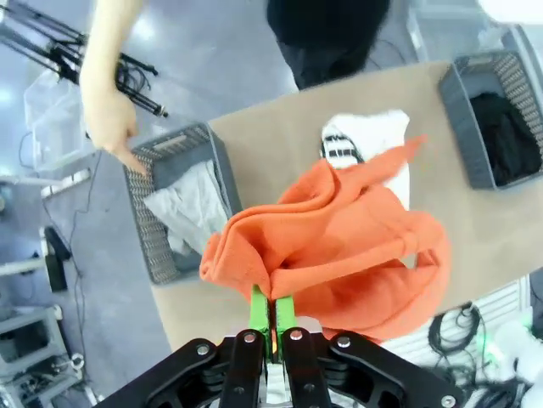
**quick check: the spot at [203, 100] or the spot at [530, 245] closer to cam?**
spot at [530, 245]

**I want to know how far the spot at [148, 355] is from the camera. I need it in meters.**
1.70

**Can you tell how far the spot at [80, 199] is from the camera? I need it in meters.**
1.78

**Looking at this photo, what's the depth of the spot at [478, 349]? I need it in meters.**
0.75

